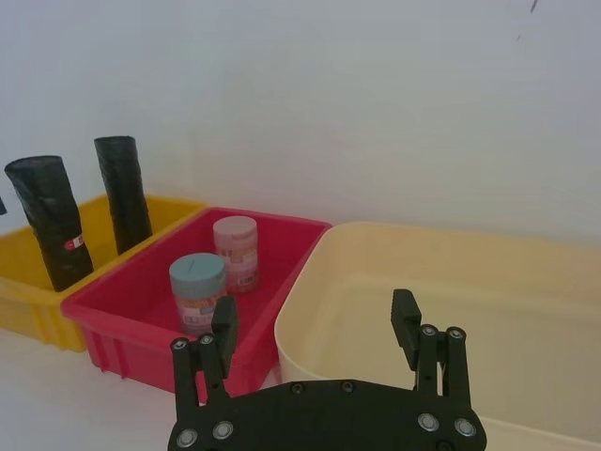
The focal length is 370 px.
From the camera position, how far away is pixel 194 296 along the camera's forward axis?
321 mm

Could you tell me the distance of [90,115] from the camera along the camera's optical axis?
586 millimetres

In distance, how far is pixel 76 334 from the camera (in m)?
0.335

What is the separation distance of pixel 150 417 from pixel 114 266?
5.76 inches

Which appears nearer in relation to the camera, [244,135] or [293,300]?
[293,300]

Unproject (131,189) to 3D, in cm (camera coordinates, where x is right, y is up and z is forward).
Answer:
(-20.7, 4.4, 44.7)

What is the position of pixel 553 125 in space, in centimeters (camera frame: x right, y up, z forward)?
(25.4, 10.1, 37.0)

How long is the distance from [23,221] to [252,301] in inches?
18.81

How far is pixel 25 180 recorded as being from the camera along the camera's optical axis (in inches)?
13.16

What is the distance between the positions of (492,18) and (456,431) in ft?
1.255

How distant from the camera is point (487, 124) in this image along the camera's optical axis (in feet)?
1.282

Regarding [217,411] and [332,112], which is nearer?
[217,411]

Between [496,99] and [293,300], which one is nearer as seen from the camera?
[293,300]

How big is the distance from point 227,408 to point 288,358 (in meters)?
0.135

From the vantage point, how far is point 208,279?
0.320 metres

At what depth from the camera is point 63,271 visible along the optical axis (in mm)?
380

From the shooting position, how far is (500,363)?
1.106 ft

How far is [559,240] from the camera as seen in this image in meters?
0.424

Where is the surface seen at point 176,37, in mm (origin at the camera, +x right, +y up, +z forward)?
(-166, 249, 484)

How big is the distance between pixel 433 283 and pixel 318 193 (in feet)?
0.617

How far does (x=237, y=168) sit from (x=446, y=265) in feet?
1.020

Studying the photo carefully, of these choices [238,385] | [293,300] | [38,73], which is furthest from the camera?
[38,73]

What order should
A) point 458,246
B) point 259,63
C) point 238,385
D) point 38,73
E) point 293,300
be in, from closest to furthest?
point 238,385, point 293,300, point 458,246, point 259,63, point 38,73
